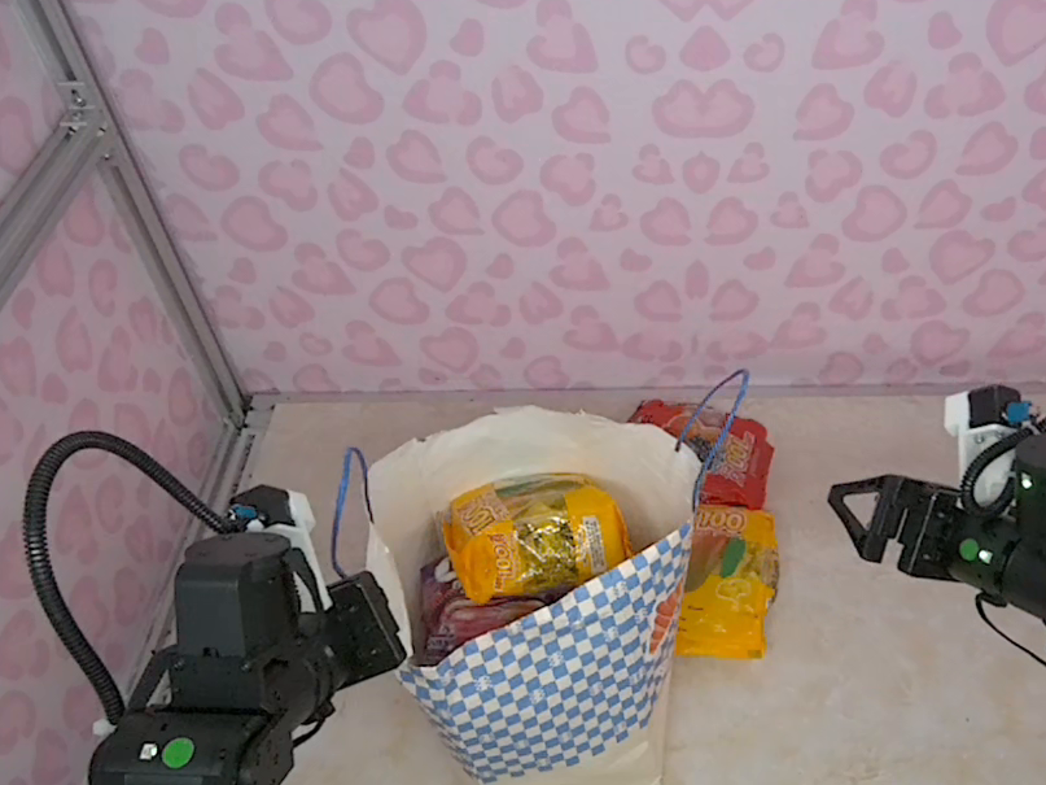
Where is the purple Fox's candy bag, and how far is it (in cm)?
(447, 618), 86.9 cm
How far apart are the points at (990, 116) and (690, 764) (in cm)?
71.5
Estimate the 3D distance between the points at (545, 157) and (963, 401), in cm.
53.4
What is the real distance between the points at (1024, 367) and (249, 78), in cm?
95.7
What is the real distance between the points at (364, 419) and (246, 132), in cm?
36.2
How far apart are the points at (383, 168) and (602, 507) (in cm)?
46.2
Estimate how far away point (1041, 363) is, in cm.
125.1
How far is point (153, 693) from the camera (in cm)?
53.2
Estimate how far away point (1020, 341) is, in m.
1.218
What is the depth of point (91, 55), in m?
0.912
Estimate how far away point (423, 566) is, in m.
0.927
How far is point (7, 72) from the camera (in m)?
0.843
